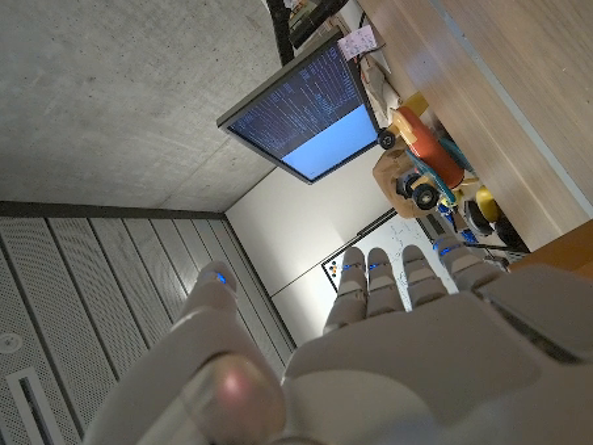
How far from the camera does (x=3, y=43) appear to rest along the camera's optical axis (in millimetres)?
954

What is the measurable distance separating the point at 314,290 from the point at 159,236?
1232 millimetres

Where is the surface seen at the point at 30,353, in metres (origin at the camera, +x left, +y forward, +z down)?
(1.011, 1.151, 0.465)

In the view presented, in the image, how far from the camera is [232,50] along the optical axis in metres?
1.441

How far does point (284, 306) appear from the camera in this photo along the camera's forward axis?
253.7cm

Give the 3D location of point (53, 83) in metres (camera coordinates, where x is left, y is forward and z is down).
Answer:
(0.860, 1.119, -0.450)

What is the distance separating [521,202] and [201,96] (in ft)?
4.950

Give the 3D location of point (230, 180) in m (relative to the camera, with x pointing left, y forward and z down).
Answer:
(0.526, 2.413, -0.304)

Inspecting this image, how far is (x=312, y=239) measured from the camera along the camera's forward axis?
245.9 cm

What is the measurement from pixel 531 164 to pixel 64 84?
4.714 feet

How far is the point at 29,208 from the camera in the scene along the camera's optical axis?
1484mm

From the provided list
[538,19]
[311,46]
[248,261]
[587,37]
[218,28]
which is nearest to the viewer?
[587,37]

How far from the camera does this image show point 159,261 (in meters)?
1.909

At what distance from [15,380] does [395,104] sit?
1.615m

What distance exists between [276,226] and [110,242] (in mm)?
1245

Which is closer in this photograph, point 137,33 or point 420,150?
point 420,150

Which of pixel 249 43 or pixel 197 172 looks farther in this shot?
pixel 197 172

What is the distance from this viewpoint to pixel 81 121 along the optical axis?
129.9 centimetres

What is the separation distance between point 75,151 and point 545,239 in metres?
1.723

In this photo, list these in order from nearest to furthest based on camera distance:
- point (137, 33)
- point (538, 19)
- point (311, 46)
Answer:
point (538, 19) < point (311, 46) < point (137, 33)

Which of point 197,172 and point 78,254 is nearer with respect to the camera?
point 78,254

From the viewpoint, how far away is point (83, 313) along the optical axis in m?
1.385

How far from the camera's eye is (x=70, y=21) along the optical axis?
1.001 m
